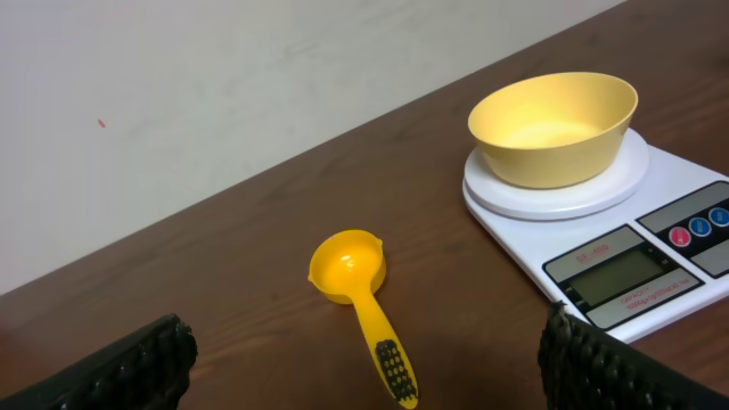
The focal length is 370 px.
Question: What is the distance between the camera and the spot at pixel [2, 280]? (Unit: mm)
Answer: I'd estimate 570 millimetres.

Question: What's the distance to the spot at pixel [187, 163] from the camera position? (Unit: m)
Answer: 0.559 metres from the camera.

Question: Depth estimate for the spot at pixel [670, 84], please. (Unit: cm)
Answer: Its depth is about 40.3 centimetres.

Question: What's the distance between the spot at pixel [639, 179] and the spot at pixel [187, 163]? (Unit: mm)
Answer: About 557 millimetres, straight-line.

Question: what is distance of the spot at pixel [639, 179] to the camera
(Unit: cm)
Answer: Somewhere near 26.1 centimetres.

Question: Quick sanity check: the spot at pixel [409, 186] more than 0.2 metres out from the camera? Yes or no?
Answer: Yes.

